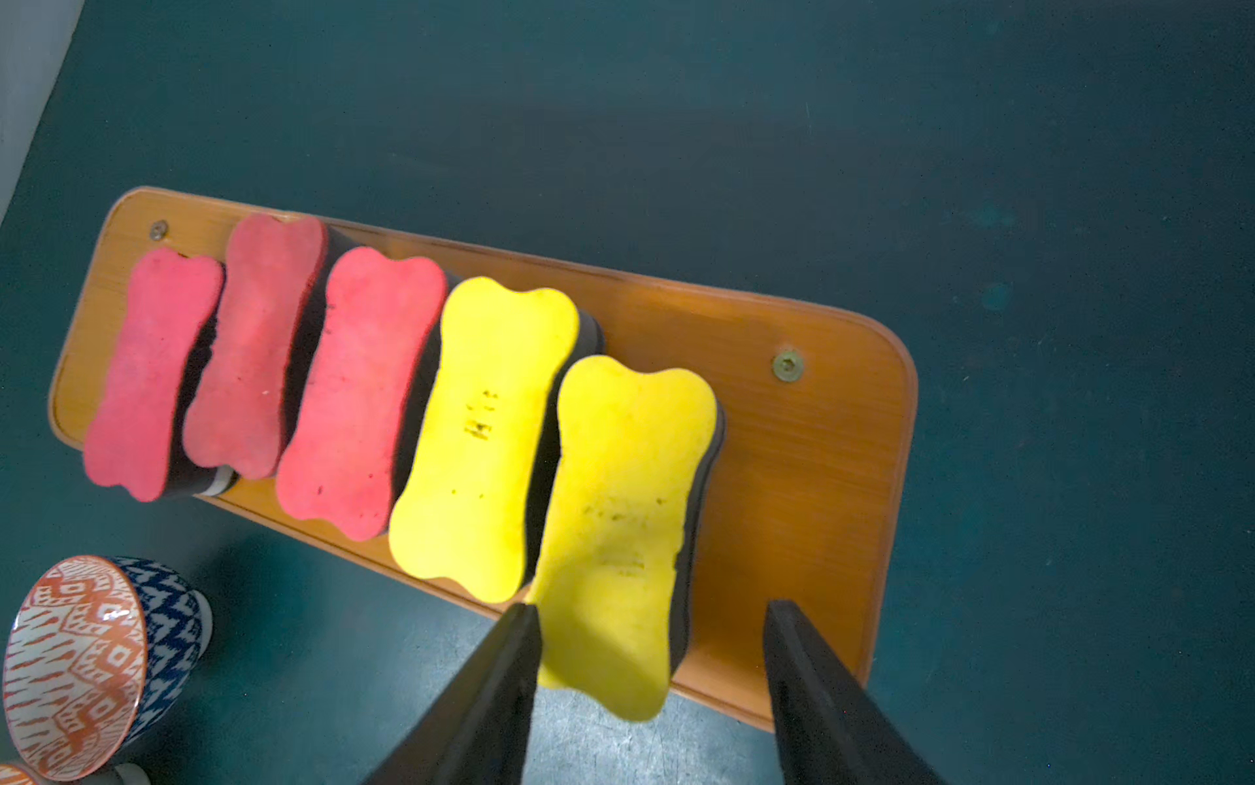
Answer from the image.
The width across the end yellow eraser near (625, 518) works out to 3.3 cm.
